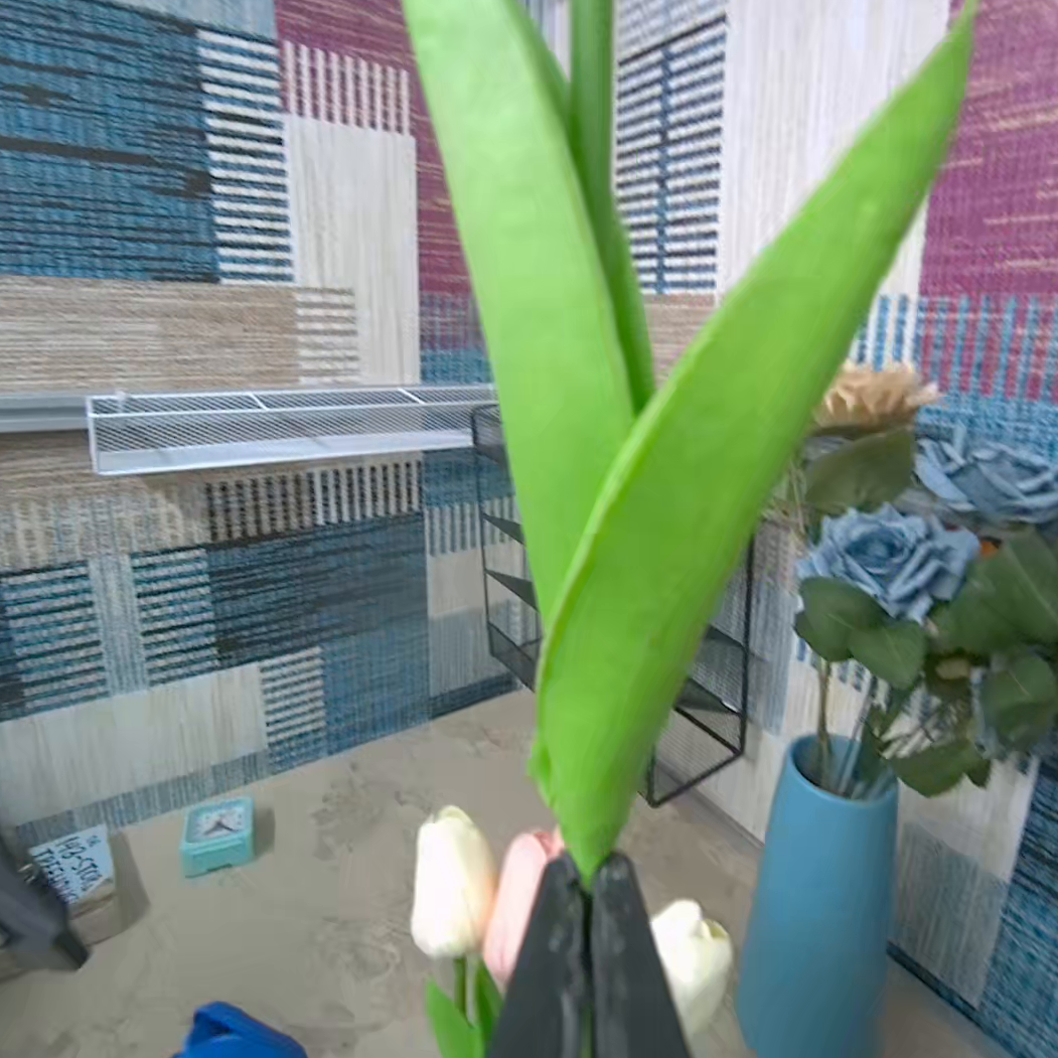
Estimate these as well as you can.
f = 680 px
Prompt: For this image, determine the depth of the white tulip at x=451, y=846. Use a full sentence.
Response: From the viewpoint of this photo, the white tulip at x=451, y=846 is 241 millimeters away.

Prompt: How wide should I open the fingers to get around the white tulip at x=451, y=846? Use a full sentence.
Response: The white tulip at x=451, y=846 has a width of 28 millimeters.

Prompt: Depth reading at the vase? Use a full sentence.
Response: Relative to the camera, the vase sits at a depth of 432 millimeters.

